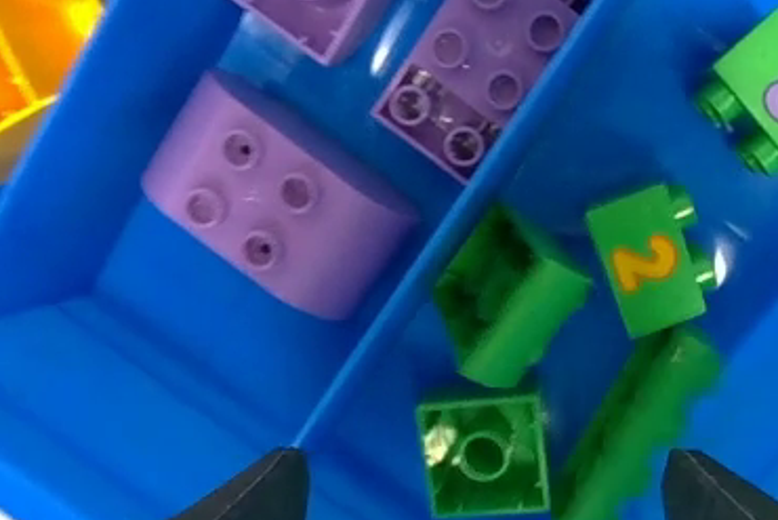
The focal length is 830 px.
Prompt: Must the jaws be moved left so they line up with the green lego brick at pixel (640, 420)?
Response: nope

Prompt: Determine how far the end effector tips are from the small green brick at pixel (509, 289). In mm, please.
Response: 62 mm

Prompt: Moving forward 19 mm along where it's aimed, does the hand stay short of the green lego brick at pixel (640, 420)?
Response: yep

